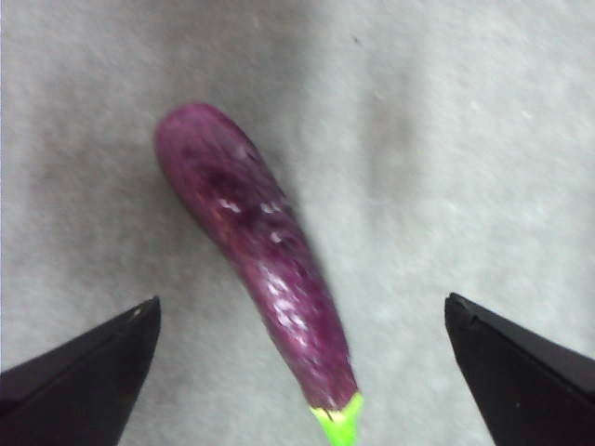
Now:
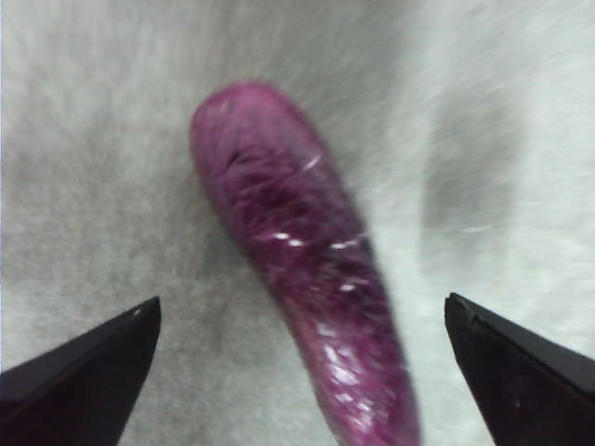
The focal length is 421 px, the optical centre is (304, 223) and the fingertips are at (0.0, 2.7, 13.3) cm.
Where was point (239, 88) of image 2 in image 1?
[186, 108]
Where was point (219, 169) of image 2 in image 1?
[180, 169]
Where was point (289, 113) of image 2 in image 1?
[224, 121]
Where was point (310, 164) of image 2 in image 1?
[243, 155]
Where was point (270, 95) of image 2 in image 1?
[209, 110]
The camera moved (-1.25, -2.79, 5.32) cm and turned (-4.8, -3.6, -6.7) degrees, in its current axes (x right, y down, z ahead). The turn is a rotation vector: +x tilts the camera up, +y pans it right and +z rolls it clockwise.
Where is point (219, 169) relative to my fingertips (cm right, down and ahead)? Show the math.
In image 1: (180, 169)
Lens distortion: small
Corrected for the turn = (180, 169) rotated by (4.8, 3.6, 6.7) degrees = (216, 121)
Shift in y = 121 − 169 = -48 px
Pixels from centre = 121 − 223 = -102 px
Depth = (focal length × move down − pixels from centre × move ahead) ÷ shift = (421 × (-2.79) − (-102) × 5.32) ÷ (-48) = (-1174.59 − (-542.64)) ÷ (-48) = -631.95 ÷ (-48) = 13.2 cm
Right of the camera = (x − centre x) × depth ÷ focal length = (219 − 304) × 13.2 ÷ 421 = -2.7 cm
Down from the camera = (y − centre y) × depth ÷ focal length = (169 − 223) × 13.2 ÷ 421 = -1.7 cm
From the fingertips = (right, down, depth) − fingertips = (-2.7, -1.7, 13.2) − (0.0, 2.7, 13.3) = (-2.7, -4.4, -0.1) cm
Is that point where the fingertips would close? no
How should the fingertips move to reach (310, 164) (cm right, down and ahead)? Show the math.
In image 1: (243, 155)
Lens distortion: small
Corrected for the turn = (243, 155) rotated by (4.8, 3.6, 6.7) degrees = (279, 114)
Shift in y = 114 − 164 = -50 px
Pixels from centre = 114 − 223 = -109 px
Depth = (focal length × move down − pixels from centre × move ahead) ÷ shift = (421 × (-2.79) − (-109) × 5.32) ÷ (-50) = (-1174.59 − (-579.88)) ÷ (-50) = -594.71 ÷ (-50) = 11.9 cm
Right of the camera = (x − centre x) × depth ÷ focal length = (310 − 304) × 11.9 ÷ 421 = 0.2 cm
Down from the camera = (y − centre y) × depth ÷ focal length = (164 − 223) × 11.9 ÷ 421 = -1.7 cm
From the fingertips = (right, down, depth) − fingertips = (0.2, -1.7, 11.9) − (0.0, 2.7, 13.3) = (0.2, -4.4, -1.4) cm
Is that point where the fingertips would close? no
